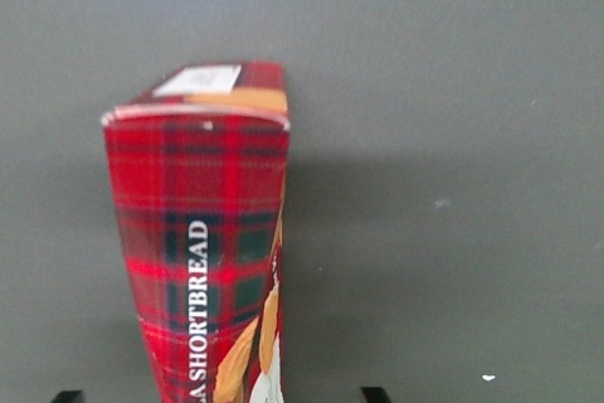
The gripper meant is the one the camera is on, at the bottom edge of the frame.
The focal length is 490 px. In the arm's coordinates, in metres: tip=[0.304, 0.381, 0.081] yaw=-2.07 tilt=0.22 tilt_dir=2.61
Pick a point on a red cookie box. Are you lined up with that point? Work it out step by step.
Red cookie box: at (208, 309)
Spot straight below the gripper: (218, 394)
Error right in the image ≈ 0.000 m
Error up in the image ≈ 0.043 m
Image right, in the arm's axes = (cos(yaw), sin(yaw)) = (cos(-2.07), sin(-2.07)) = (-0.479, -0.878)
Image up, in the arm's axes = (-sin(yaw), cos(yaw)) = (0.878, -0.479)
Move = error right × image right + error up × image up = 0.000 × (-0.479, -0.878) + 0.043 × (0.878, -0.479) = (0.038, -0.021) m
New position = tip + move = (0.304, 0.381) + (0.038, -0.021) = (0.342, 0.360) m
Length of the move = √(0.038² + (-0.021)²) = 0.043 m
Lined up (within 0.02 m)? 0.043 ≥ 0.02, so no
